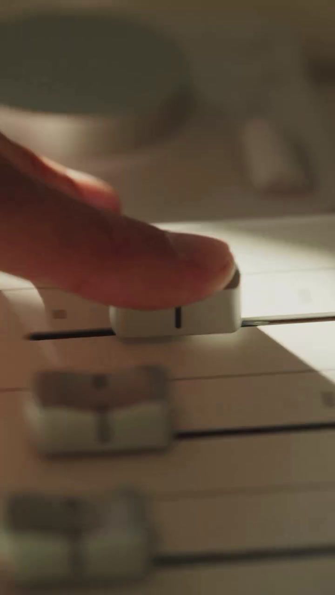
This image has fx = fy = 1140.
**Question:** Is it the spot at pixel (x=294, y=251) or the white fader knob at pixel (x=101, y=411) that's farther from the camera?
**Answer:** The spot at pixel (x=294, y=251), it's more distant.

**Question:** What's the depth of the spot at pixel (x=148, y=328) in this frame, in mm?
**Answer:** Around 201 millimeters.

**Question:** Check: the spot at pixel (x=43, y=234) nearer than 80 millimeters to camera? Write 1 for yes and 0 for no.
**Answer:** 0

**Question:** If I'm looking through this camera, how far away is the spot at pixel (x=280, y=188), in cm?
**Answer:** 25.9 centimeters or so.

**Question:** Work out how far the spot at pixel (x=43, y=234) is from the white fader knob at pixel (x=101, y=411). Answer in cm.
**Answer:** My estimate is 3.0 centimeters.

